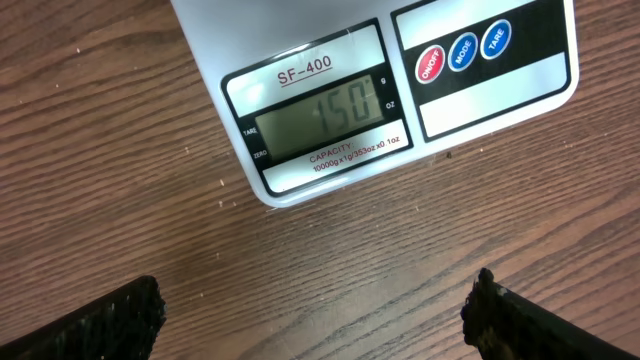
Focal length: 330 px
In this image, the depth of the surface at (x=372, y=26) is roughly 12.9 centimeters.
In this image, the depth of the surface at (x=244, y=117) is roughly 13.6 centimeters.
In this image, the depth of the surface at (x=29, y=91) is roughly 14.9 centimeters.
In this image, the depth of the surface at (x=215, y=320) is roughly 17.3 centimeters.
In this image, the depth of the surface at (x=398, y=235) is roughly 16.8 centimeters.
In this image, the depth of the surface at (x=275, y=210) is roughly 16.4 centimeters.
